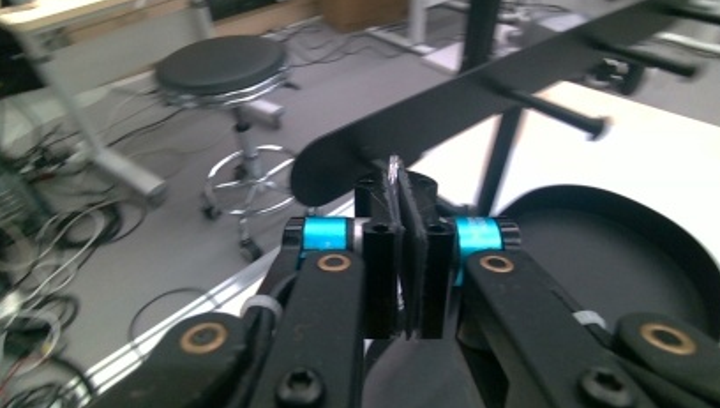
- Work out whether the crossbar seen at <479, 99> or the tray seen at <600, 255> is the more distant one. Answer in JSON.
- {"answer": "tray"}
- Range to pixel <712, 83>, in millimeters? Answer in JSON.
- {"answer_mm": 1853}
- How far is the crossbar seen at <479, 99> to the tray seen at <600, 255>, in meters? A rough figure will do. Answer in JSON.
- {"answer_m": 0.24}
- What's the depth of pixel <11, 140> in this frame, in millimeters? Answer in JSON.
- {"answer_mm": 1546}
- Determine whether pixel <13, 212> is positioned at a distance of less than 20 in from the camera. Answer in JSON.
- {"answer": false}
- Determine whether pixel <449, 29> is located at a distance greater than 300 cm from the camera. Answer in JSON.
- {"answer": false}
